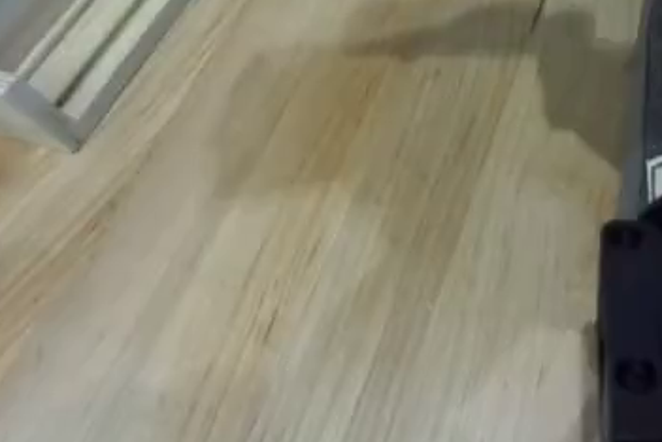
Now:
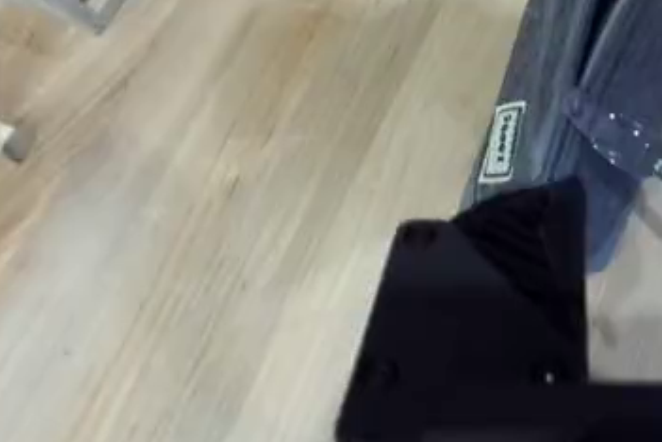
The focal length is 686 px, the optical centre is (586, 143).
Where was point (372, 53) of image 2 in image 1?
[440, 132]
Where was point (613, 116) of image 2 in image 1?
moved
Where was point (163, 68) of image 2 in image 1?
[164, 182]
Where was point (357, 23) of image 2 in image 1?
[416, 99]
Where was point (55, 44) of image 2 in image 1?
[17, 169]
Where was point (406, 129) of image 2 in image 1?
[499, 219]
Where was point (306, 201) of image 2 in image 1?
[375, 332]
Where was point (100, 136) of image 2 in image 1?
[78, 281]
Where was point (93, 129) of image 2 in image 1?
[67, 272]
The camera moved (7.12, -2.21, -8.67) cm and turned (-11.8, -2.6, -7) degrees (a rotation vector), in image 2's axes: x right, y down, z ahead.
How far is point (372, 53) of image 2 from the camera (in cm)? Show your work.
Match in image 1: (440, 132)
Lens distortion: small
Without the rotation = (440, 132) rotated by (11.8, 2.6, 7) degrees = (480, -27)
Disparity in x = 480 - 372 = 108 px
Pixels from centre = 480 - 586 = -106 px
Depth = (focal length * move right - pixels from centre * move ahead) / disparity = (686 * 7.12 - (-106) * (-8.67)) / 108 = (4884.32 - 919.02) / 108 = 3965.3 / 108 = 36.7 cm
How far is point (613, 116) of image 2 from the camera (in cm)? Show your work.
Match in image 1: it moved, so can't triangulate
Depth by eye: about 25.8 cm
